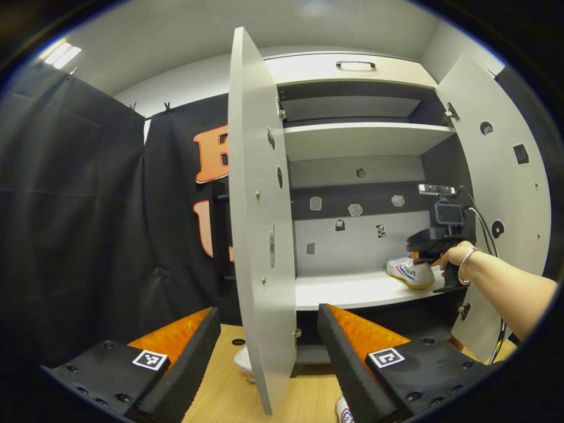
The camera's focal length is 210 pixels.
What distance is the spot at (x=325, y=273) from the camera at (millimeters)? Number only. 717
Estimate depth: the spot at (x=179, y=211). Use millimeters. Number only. 1060
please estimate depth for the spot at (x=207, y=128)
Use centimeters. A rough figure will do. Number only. 107
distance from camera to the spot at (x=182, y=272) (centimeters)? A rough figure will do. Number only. 104
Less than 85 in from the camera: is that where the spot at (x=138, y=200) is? Yes
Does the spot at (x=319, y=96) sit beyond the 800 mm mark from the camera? No
